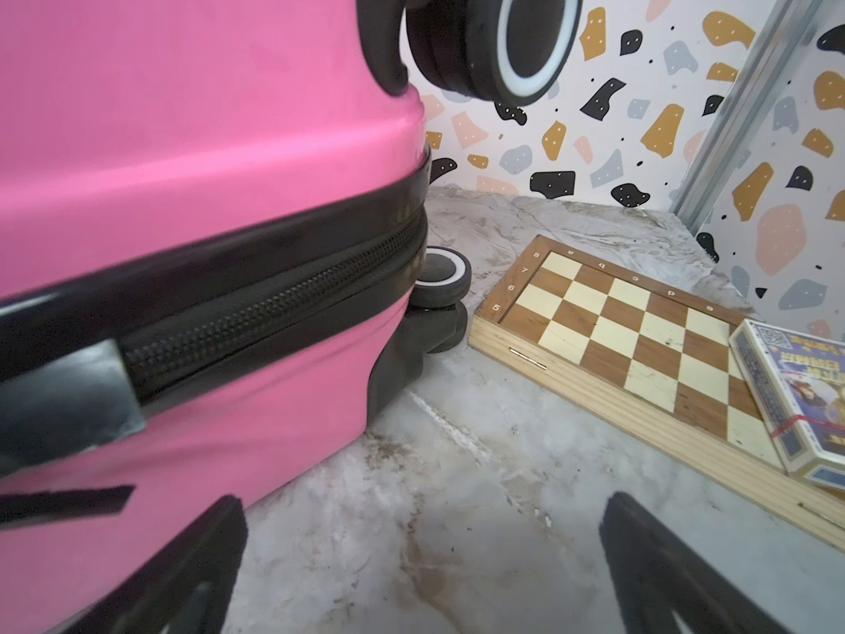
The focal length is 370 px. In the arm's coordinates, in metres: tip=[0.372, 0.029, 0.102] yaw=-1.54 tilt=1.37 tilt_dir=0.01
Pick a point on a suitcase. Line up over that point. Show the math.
Suitcase: pixel (167, 175)
Going straight down, the gripper lands at: (408, 618)
Error right in the image ≈ -0.060 m
Error up in the image ≈ 0.032 m
Image right, in the arm's axes = (cos(yaw), sin(yaw)) = (cos(-1.54), sin(-1.54)) = (0.031, -1.000)
Image up, in the arm's axes = (-sin(yaw), cos(yaw)) = (1.000, 0.031)
Move = error right × image right + error up × image up = -0.060 × (0.031, -1.000) + 0.032 × (1.000, 0.031) = (0.030, 0.061) m
Goal = tip + move = (0.372, 0.029) + (0.030, 0.061) = (0.402, 0.090) m
Length of the move = √(0.030² + 0.061²) = 0.068 m
Lined up already (within 0.02 m)? 0.068 ≥ 0.02, so no
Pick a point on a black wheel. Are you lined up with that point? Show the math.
Black wheel: pixel (444, 280)
Going straight down, the gripper lands at: (408, 618)
Error right in the image ≈ 0.013 m
Error up in the image ≈ 0.146 m
Image right, in the arm's axes = (cos(yaw), sin(yaw)) = (cos(-1.54), sin(-1.54)) = (0.031, -1.000)
Image up, in the arm's axes = (-sin(yaw), cos(yaw)) = (1.000, 0.031)
Move = error right × image right + error up × image up = 0.013 × (0.031, -1.000) + 0.146 × (1.000, 0.031) = (0.146, -0.008) m
Goal = tip + move = (0.372, 0.029) + (0.146, -0.008) = (0.518, 0.021) m
Length of the move = √(0.146² + (-0.008)²) = 0.146 m
Lined up (within 0.02 m)? 0.146 ≥ 0.02, so no
